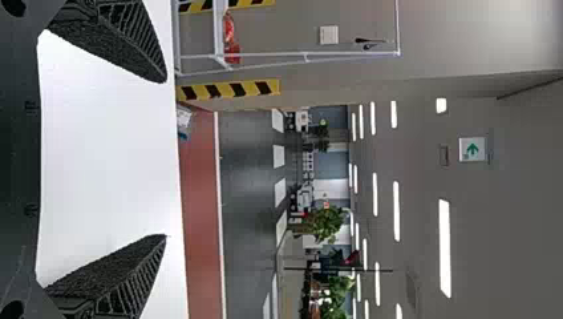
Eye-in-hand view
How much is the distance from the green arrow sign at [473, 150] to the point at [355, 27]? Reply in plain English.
Close to 175 cm.
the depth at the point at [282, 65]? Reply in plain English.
Looks like 205 cm.
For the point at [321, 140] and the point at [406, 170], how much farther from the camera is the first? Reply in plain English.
Roughly 484 cm farther from the camera.
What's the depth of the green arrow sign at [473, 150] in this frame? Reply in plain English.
Close to 274 cm.
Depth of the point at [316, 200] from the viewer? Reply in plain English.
About 1025 cm.
